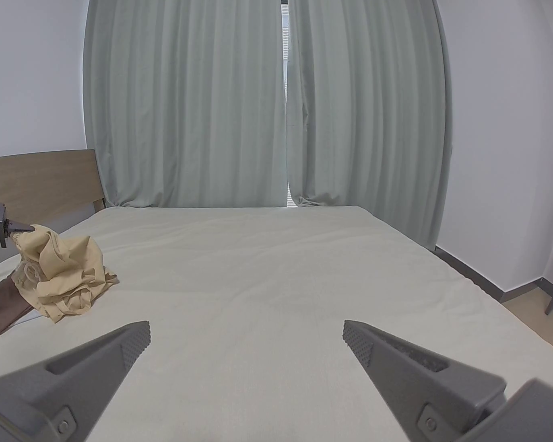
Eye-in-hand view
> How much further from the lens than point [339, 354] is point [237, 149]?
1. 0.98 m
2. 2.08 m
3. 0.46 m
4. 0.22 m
1
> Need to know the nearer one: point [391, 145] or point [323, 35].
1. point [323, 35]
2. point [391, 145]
1
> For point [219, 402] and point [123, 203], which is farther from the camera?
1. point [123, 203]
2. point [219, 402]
1
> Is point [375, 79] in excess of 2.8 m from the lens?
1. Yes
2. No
2
